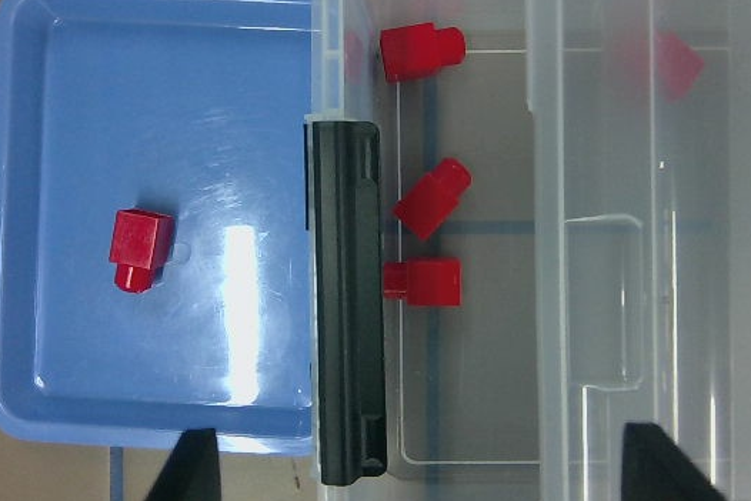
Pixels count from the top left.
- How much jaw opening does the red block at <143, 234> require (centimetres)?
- ~3.8 cm.
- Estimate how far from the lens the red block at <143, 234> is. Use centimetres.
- ~46.0 cm.
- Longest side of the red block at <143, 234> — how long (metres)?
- ~0.057 m.
